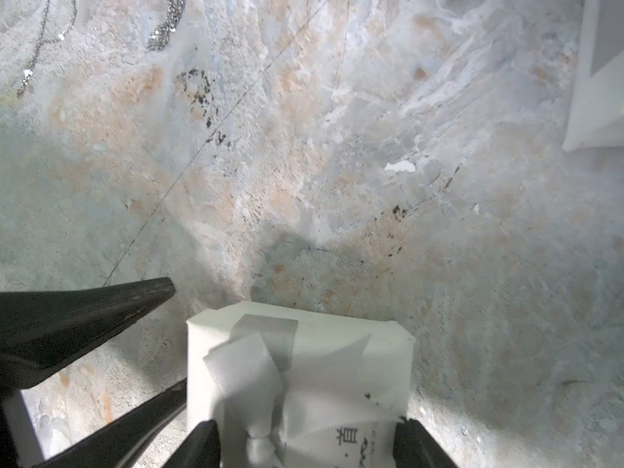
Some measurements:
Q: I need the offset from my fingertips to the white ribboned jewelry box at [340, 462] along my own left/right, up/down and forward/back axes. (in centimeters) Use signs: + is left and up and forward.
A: -1.1, -0.1, -0.6
